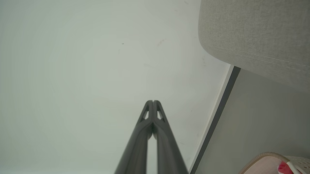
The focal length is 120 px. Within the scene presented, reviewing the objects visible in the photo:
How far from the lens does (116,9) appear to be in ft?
1.494

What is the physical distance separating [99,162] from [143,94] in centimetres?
65.4

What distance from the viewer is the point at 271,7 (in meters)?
0.135

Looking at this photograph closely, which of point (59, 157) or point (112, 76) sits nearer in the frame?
point (112, 76)

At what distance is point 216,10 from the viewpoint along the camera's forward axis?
0.252 m

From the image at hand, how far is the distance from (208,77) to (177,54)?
212 mm

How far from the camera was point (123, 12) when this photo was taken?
0.462m

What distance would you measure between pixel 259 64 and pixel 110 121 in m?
0.702

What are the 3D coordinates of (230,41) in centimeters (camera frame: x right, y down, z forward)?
(15.6, -11.1, 23.0)

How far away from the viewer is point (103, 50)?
521 mm

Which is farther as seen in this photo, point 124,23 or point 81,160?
point 81,160

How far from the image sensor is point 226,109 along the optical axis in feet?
2.243

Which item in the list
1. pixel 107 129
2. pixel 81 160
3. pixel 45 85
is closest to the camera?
pixel 45 85

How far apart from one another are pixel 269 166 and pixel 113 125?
715 millimetres

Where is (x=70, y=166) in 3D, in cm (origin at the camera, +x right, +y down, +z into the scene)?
(-63.6, 54.5, 86.4)

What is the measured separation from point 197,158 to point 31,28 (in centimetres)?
121.5

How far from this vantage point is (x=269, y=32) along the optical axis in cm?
14.7

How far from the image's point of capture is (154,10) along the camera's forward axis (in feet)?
1.521

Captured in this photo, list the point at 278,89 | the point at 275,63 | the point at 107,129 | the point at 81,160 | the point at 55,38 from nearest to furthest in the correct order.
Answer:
the point at 275,63 → the point at 278,89 → the point at 55,38 → the point at 107,129 → the point at 81,160

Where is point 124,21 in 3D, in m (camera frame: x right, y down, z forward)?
(-0.121, -0.307, 0.476)

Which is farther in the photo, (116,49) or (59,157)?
(59,157)

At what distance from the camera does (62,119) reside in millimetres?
666

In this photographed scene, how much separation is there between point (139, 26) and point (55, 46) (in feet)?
1.236
